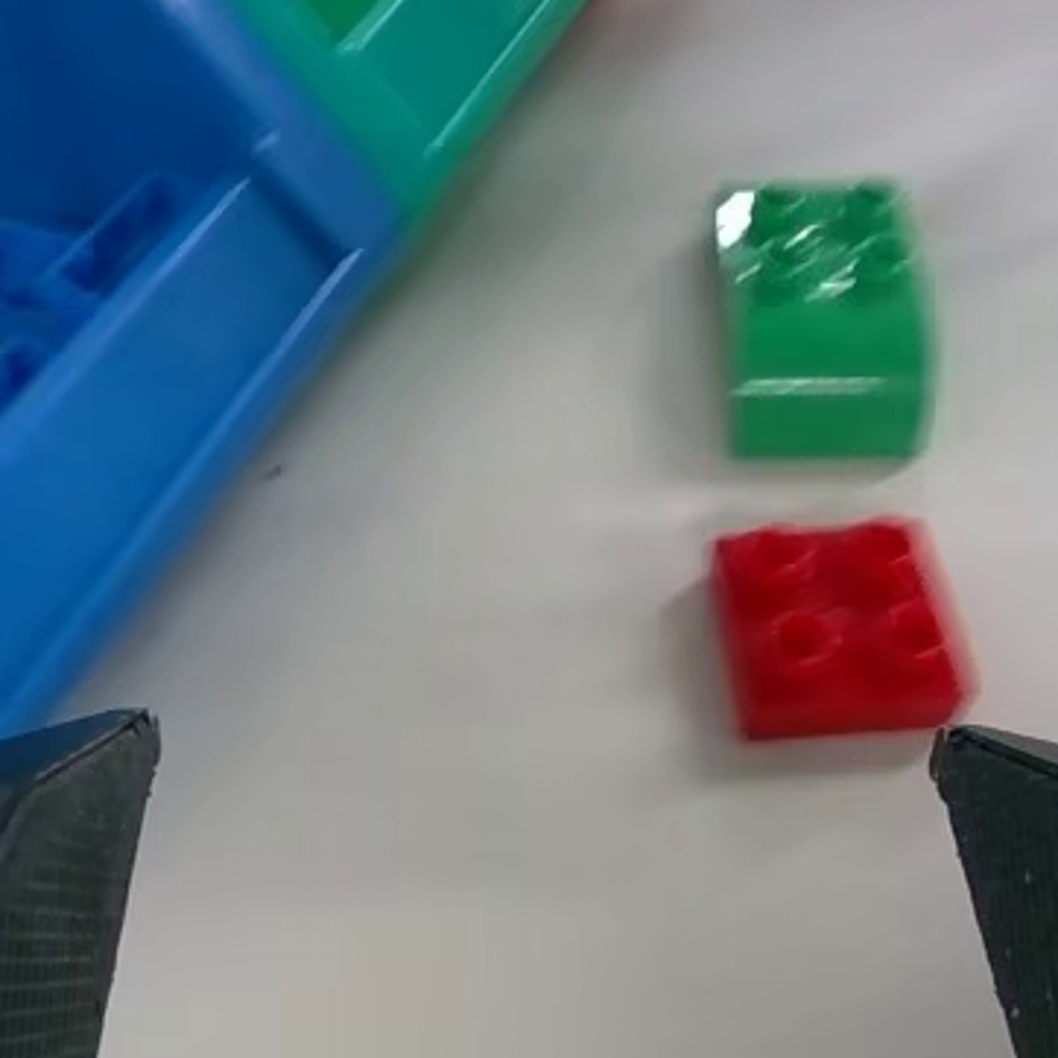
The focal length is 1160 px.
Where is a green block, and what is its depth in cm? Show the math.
Position in the image: (822, 279)
Edge pixels: (728, 324), (926, 318)
Size in pixels = √((926 - 728)² + (324 - 318)²) = 198 px
Actual size ≈ 3.2 cm
Depth = focal length × actual size / size in pixels = 1160 × 3.2 / 198 = 18.7 cm
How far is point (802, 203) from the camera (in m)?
0.207
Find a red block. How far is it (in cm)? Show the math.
Position in the image: (840, 638)
Edge pixels: (723, 636), (951, 620)
Size in pixels = √((951 - 723)² + (636 - 620)²) = 229 px
Actual size ≈ 3.1 cm
Depth = focal length × actual size / size in pixels = 1160 × 3.1 / 229 = 15.7 cm
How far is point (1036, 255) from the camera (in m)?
0.223
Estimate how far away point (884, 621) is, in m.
0.163
